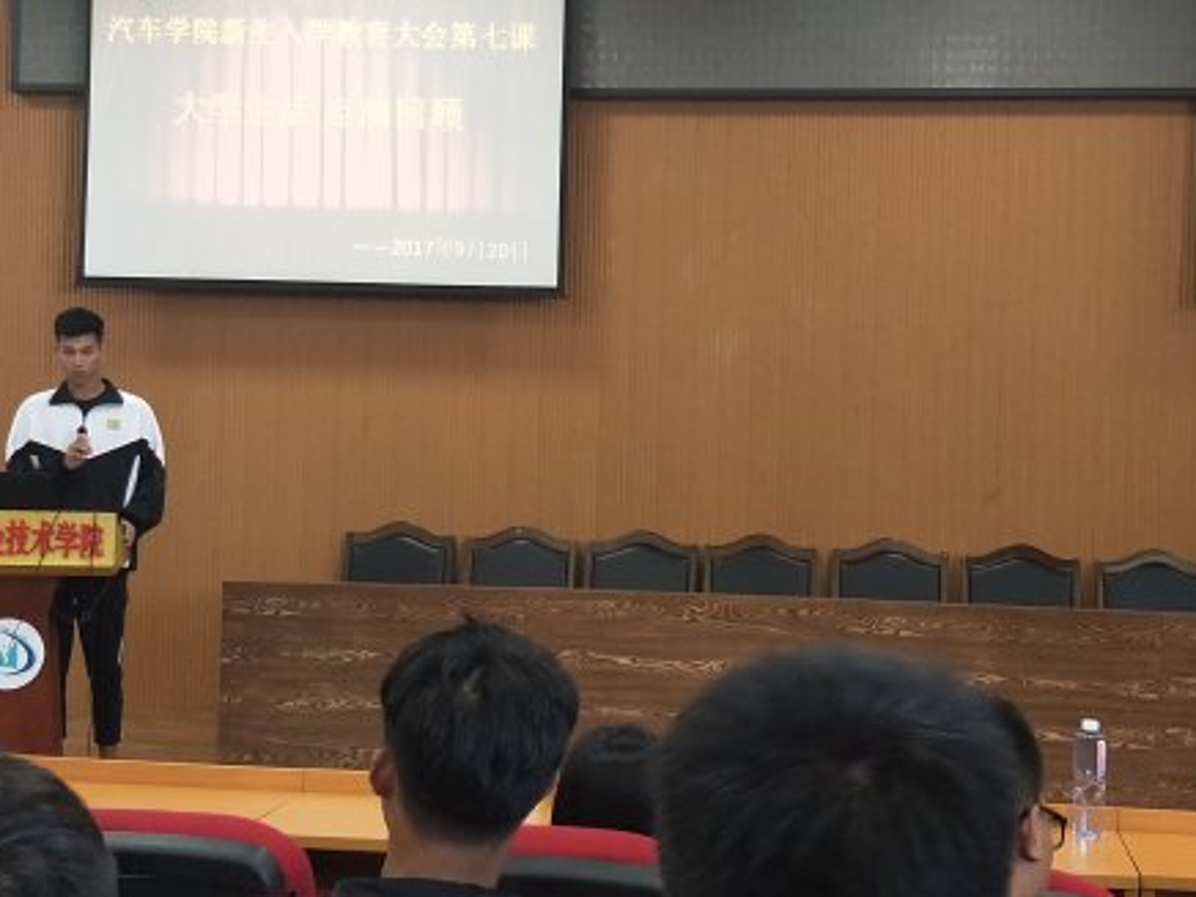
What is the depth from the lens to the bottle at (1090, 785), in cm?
313.0
